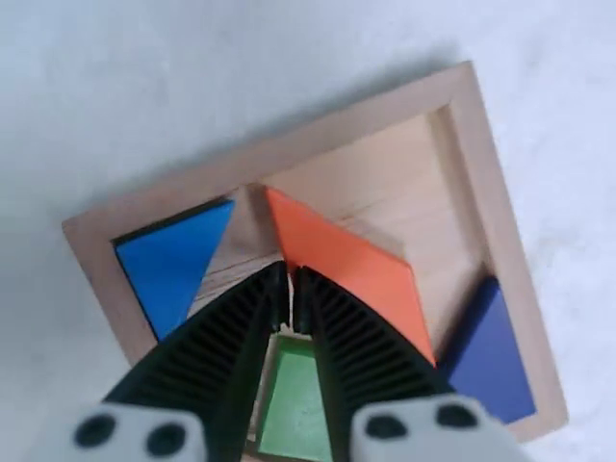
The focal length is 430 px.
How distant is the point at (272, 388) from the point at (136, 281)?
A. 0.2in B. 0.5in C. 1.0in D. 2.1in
D. 2.1in
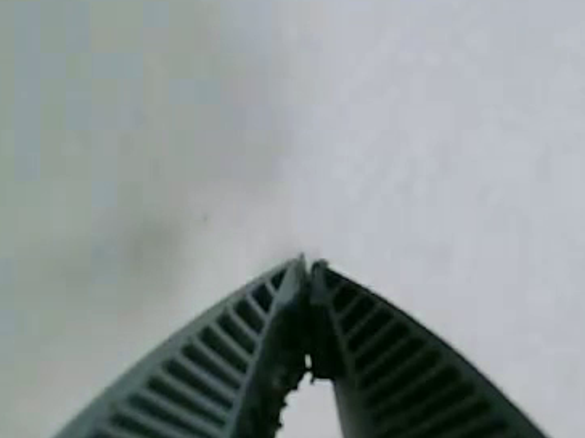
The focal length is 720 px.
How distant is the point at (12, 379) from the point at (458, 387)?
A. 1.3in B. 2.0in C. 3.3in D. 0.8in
C. 3.3in
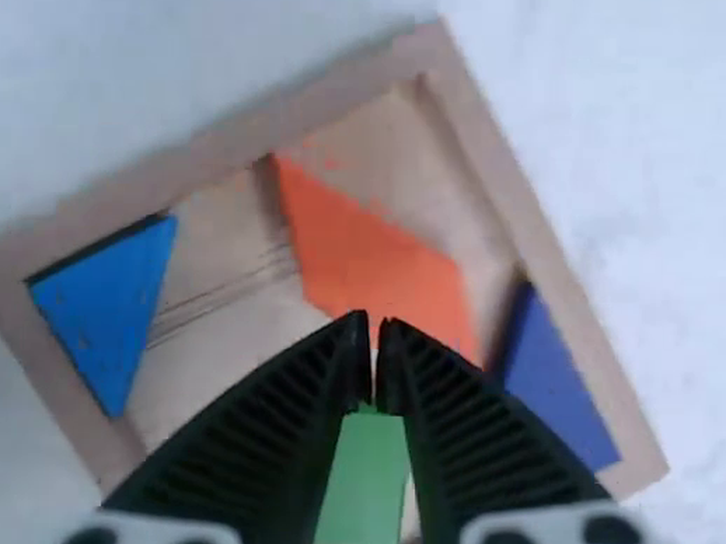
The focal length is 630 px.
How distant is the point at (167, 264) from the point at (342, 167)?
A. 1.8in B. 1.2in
A. 1.8in
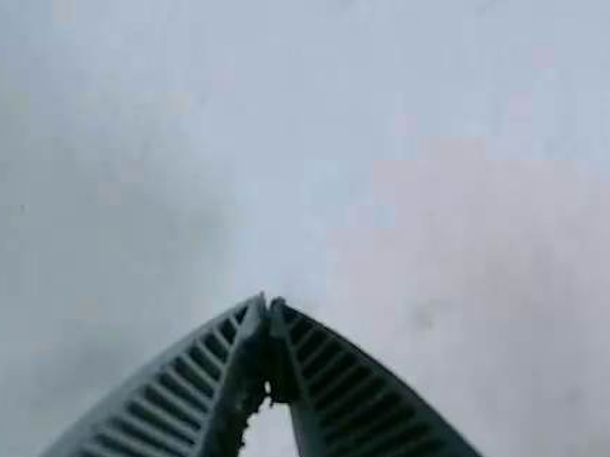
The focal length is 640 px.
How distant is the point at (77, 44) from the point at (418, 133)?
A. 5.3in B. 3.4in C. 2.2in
B. 3.4in
